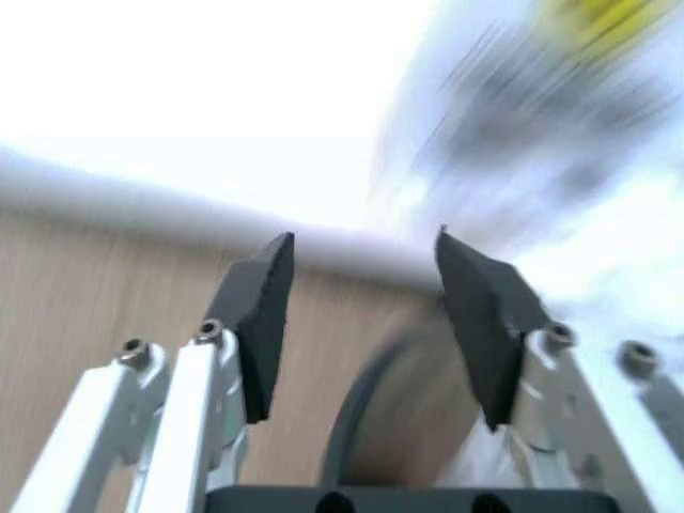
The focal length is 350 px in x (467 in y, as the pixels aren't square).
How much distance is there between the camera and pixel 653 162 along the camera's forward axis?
13.96 inches

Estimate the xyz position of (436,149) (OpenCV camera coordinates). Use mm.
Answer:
(96, -80, 339)

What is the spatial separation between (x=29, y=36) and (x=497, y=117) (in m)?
0.453

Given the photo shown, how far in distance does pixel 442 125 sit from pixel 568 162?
157 mm

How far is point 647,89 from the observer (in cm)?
32.5

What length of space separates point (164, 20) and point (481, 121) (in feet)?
1.015

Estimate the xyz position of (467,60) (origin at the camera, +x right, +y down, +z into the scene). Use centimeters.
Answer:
(11.0, -12.6, 29.2)

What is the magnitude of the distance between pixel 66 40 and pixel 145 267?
19.3cm

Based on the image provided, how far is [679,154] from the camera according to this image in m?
0.345

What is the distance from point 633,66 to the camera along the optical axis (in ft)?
1.039

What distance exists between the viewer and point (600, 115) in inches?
13.53

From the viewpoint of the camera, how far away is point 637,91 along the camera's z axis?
32.8cm

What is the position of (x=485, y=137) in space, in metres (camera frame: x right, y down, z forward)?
(0.145, -0.089, 0.338)

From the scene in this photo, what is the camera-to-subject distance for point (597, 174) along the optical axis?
0.375 m

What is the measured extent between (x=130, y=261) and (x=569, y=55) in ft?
1.620

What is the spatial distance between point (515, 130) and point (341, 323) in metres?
0.278

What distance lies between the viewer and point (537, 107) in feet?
1.078

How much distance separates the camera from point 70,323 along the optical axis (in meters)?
0.405
